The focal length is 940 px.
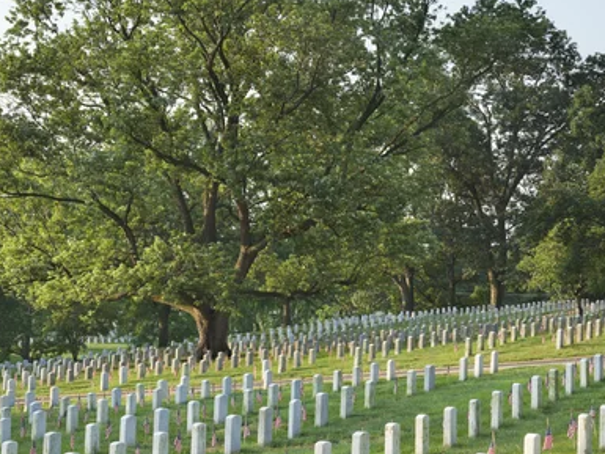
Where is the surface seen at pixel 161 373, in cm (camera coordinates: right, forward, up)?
(-391, 2585, -404)

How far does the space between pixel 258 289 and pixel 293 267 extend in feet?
5.55

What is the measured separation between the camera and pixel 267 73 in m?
24.9

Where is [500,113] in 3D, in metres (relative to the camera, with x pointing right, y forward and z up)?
(10.42, 50.41, 5.97)

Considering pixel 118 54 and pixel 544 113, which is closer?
pixel 118 54

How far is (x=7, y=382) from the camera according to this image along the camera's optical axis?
23.6 m

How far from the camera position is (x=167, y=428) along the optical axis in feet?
42.3

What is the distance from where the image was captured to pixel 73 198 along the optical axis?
84.8 feet

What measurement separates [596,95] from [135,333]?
26.1 m

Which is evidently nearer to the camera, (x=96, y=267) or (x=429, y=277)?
(x=96, y=267)

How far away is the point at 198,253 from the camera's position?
965 inches

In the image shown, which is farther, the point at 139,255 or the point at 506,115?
the point at 506,115

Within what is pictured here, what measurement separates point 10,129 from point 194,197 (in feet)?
24.3

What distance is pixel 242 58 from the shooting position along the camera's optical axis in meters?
25.1

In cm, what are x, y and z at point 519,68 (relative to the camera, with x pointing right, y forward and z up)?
(1130, 5000, 829)

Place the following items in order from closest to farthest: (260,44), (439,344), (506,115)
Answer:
(260,44) < (439,344) < (506,115)

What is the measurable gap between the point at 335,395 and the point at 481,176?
35.4 metres

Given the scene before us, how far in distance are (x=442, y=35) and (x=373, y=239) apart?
6401 mm

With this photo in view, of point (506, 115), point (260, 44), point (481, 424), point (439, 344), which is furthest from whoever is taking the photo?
point (506, 115)

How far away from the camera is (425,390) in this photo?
1778 centimetres

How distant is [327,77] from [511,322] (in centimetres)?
1393

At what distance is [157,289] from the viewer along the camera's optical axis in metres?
24.9

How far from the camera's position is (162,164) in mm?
25914
